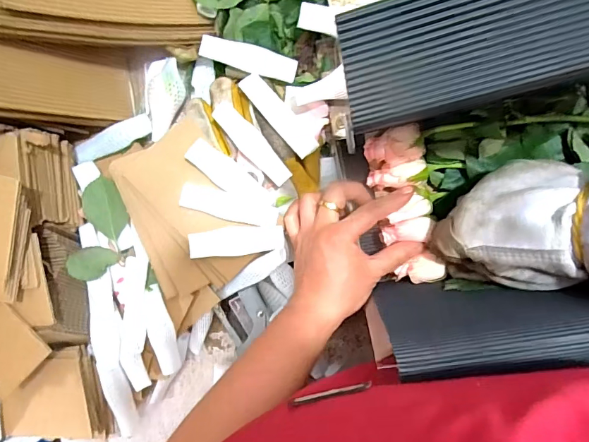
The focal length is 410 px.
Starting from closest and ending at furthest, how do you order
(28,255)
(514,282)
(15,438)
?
(514,282) → (28,255) → (15,438)

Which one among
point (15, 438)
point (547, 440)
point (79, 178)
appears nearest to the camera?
point (547, 440)

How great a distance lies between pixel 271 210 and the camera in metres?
0.394

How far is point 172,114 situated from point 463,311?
0.317 meters

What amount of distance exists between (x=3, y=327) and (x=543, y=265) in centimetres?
43.0

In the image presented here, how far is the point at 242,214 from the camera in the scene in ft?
1.282

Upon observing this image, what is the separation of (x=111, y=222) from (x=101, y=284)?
0.206 ft

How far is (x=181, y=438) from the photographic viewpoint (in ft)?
0.983

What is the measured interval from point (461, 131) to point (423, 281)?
13.3cm

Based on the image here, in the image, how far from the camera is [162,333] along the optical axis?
0.400 m

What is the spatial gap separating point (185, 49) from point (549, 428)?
1.277 ft

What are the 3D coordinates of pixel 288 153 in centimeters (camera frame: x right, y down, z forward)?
(-0.6, -6.3, 38.2)

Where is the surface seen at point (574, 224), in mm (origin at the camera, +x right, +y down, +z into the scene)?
(172, 2, 259)

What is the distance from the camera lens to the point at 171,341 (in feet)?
1.329

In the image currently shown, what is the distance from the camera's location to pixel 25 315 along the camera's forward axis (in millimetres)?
347

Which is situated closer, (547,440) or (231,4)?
(547,440)

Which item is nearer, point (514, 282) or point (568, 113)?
point (514, 282)

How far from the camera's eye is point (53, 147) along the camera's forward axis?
370 millimetres

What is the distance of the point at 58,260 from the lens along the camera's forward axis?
379mm

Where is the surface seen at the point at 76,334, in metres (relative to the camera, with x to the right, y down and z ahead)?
(-0.209, 0.108, 0.385)

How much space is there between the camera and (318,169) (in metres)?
0.401

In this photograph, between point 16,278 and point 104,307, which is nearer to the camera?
point 16,278

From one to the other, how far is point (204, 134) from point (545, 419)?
33.7cm
